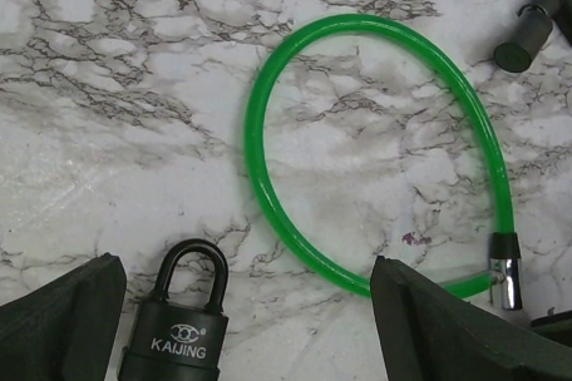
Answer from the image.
(1) whats the distance gripper tips -> the black padlock @ [177, 334]
Solution: 14.7 centimeters.
